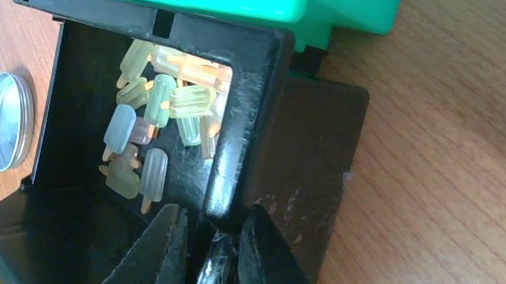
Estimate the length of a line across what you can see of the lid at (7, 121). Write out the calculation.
Real span: about 8.4 cm
Edge pixels: (7, 73), (7, 168)
Span in pixels = 168 - 73 = 95 px
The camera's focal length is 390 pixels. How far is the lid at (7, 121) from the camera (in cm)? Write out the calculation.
Depth = focal length * real span / span in pixels = 390 * 8.4 / 95 = 34.5 cm
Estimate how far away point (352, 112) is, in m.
0.133
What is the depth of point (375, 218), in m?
0.135
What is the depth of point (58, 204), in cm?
21.1
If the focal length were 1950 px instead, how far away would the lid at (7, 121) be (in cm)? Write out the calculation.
Depth = focal length * real span / span in pixels = 1950 * 8.4 / 95 = 172.4 cm
